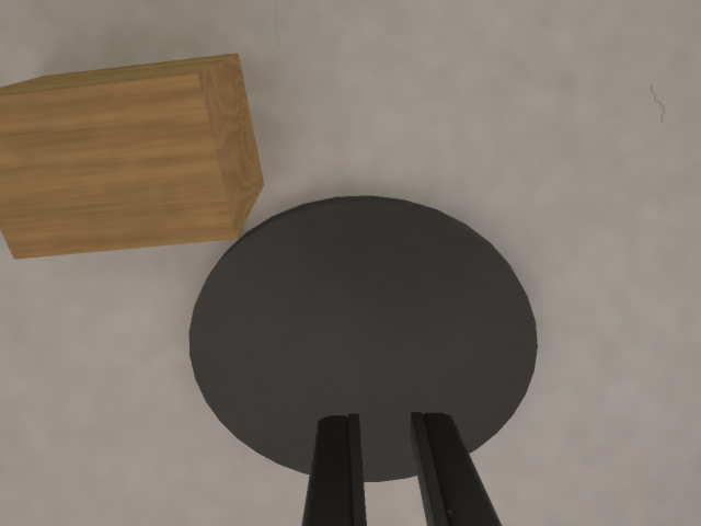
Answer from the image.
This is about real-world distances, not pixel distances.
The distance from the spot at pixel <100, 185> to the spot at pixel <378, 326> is 0.068 m.
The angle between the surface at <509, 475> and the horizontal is 0°.
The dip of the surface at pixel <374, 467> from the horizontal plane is 0°.
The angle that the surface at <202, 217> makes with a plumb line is 90°.
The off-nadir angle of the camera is 28°.
